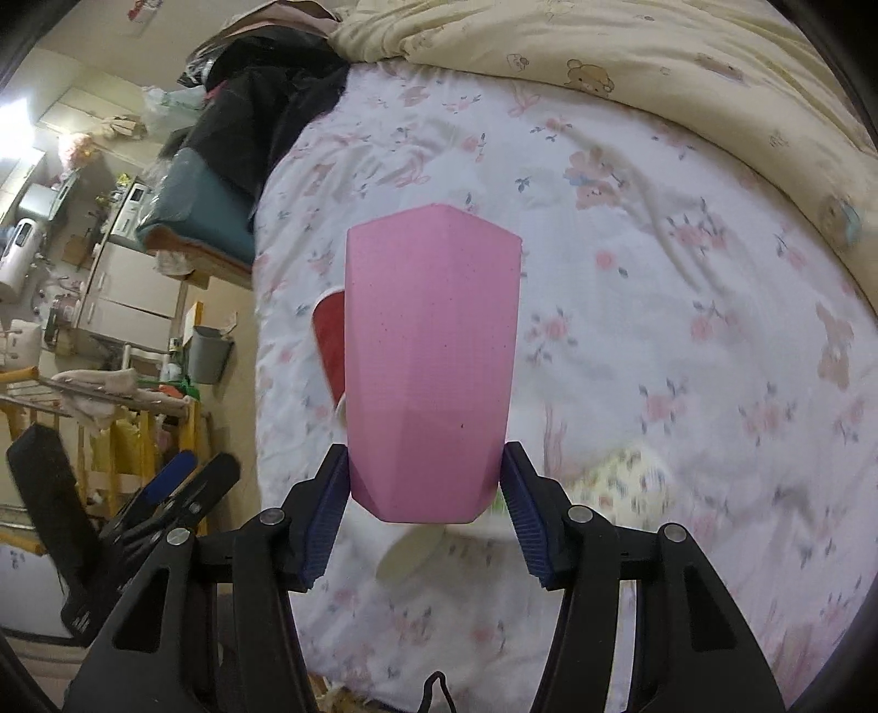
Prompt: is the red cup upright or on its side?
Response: on its side

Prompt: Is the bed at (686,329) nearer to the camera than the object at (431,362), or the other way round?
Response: object at (431,362)

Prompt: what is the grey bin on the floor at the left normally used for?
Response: holding trash

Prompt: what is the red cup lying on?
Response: a white floral sheet

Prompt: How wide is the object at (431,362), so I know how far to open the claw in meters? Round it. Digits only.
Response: 0.05

